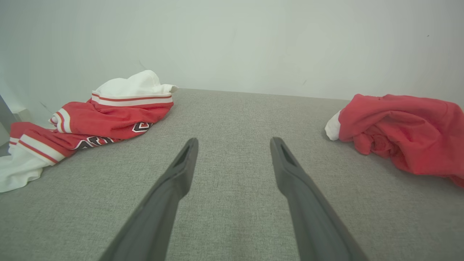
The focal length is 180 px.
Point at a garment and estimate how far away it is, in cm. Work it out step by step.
Pixel: (402, 131)
Opposite edges: (392, 162), (411, 96)
Size in pixels = sqrt((411 - 392)^2 + (162 - 96)^2) = 69 px
True size: about 10.1 cm
Depth = focal length * true size / size in pixels = 180 * 10.1 / 69 = 26.3 cm
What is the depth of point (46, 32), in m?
0.589
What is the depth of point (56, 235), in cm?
17.1
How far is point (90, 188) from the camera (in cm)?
21.3
